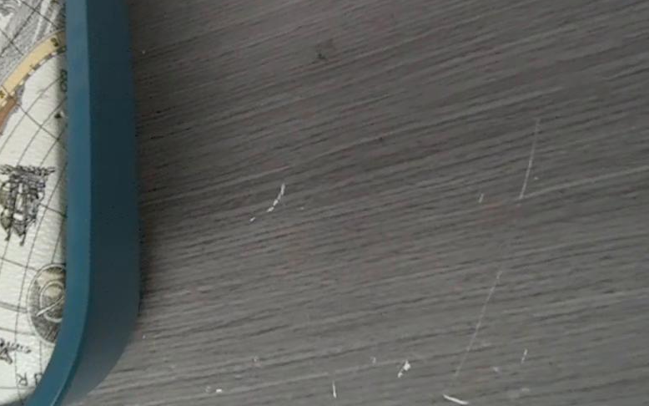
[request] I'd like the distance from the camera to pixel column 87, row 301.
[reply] About 157 millimeters
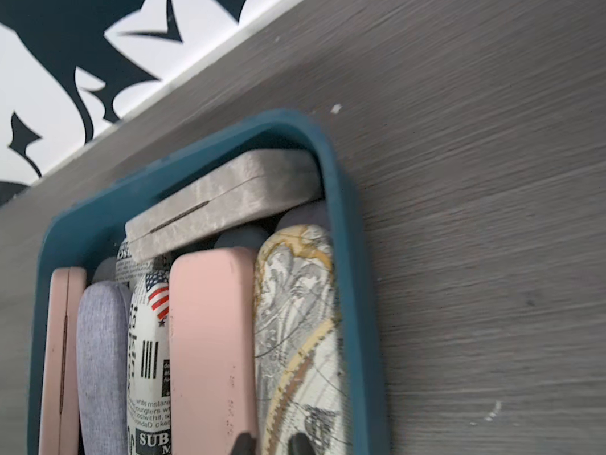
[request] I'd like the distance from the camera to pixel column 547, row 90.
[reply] About 226 millimeters
